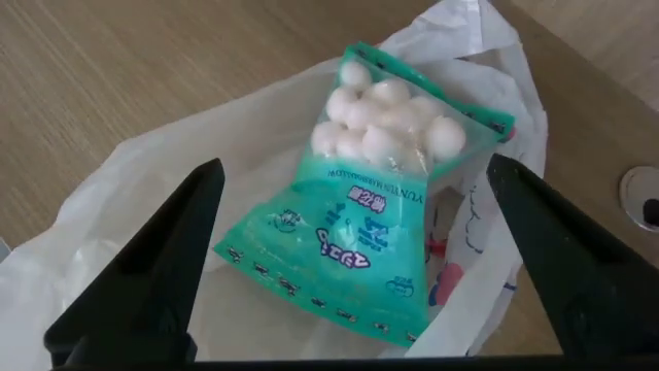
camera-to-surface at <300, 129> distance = 25.4cm.
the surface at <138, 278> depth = 7.1cm.
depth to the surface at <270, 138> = 24.8cm.
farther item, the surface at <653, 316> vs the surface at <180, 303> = The surface at <180, 303>.
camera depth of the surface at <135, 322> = 6.3cm.
